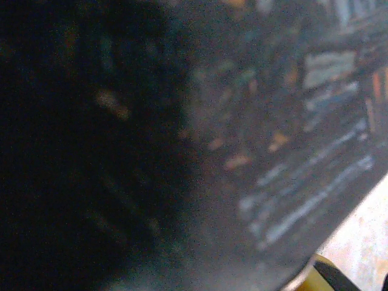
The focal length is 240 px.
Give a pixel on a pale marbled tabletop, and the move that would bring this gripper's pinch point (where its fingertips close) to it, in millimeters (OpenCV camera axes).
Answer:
(366, 233), offset (183, 55, 151)

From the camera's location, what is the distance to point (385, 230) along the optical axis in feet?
0.90

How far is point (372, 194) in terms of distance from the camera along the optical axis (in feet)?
0.82

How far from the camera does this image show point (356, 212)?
9.06 inches

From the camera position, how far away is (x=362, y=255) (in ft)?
0.79

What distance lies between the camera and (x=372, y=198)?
25.1 cm
